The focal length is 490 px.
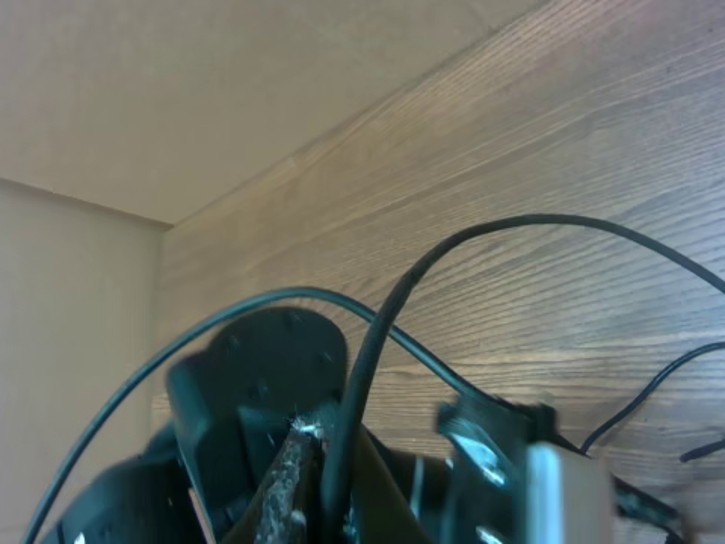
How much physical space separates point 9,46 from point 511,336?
2.219 feet

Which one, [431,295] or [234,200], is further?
[234,200]

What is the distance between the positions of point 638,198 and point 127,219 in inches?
40.44

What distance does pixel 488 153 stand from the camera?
56.5cm

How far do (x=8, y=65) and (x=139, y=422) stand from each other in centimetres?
72.2

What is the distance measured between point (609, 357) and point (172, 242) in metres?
0.94

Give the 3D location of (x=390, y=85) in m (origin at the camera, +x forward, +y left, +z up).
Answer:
(0.674, -0.038, 0.256)

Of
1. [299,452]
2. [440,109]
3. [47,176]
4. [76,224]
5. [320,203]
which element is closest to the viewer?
[299,452]

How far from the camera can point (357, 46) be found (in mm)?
602

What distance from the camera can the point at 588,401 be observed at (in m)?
0.45

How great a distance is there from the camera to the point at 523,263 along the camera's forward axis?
512 millimetres

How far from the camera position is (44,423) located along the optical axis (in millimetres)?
894

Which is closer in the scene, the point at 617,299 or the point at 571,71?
the point at 617,299

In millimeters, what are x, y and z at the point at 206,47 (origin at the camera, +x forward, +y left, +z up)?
(589, 192, 276)

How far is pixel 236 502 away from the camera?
19.1 centimetres

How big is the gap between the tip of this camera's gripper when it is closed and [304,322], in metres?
0.11

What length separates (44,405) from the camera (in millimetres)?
902

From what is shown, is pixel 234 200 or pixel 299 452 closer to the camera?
pixel 299 452

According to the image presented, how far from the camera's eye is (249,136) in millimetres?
780

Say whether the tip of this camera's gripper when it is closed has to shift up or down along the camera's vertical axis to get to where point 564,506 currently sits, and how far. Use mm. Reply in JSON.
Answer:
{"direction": "down", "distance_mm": 37}

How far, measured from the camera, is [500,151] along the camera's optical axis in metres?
0.55

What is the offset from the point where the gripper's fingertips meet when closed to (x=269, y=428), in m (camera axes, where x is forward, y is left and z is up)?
(0.077, 0.028, -0.021)

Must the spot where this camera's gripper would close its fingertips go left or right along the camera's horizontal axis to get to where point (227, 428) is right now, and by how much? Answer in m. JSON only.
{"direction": "left", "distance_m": 0.043}

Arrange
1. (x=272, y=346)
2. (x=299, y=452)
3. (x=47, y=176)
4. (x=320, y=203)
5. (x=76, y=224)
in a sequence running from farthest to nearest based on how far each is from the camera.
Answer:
(x=76, y=224) > (x=47, y=176) > (x=320, y=203) > (x=272, y=346) > (x=299, y=452)

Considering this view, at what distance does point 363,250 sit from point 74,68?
0.45 metres

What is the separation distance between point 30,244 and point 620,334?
3.372ft

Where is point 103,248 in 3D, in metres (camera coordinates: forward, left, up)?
(1.049, 0.570, 0.052)
